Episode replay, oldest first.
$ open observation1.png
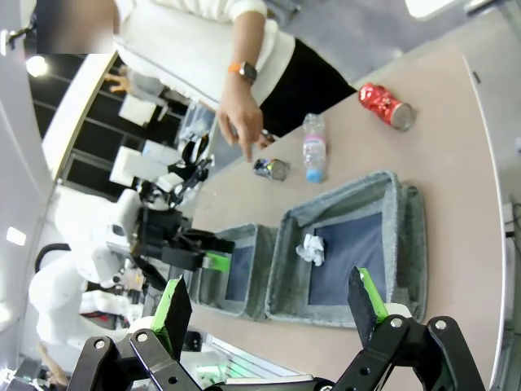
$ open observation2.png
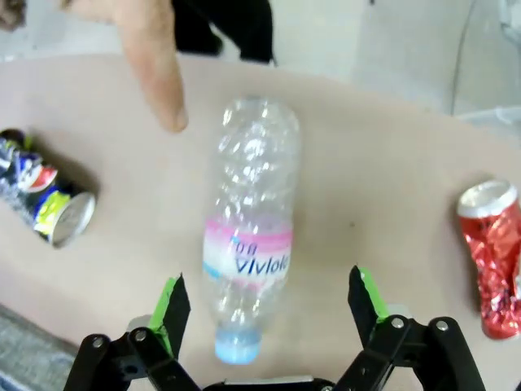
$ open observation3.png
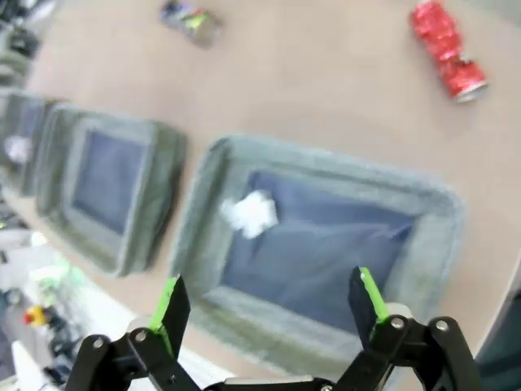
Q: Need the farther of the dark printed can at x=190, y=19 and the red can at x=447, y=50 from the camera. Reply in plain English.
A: The dark printed can, by depth.
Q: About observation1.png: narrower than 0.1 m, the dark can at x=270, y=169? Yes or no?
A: yes
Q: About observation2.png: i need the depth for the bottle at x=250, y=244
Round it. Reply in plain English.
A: 0.16 m.
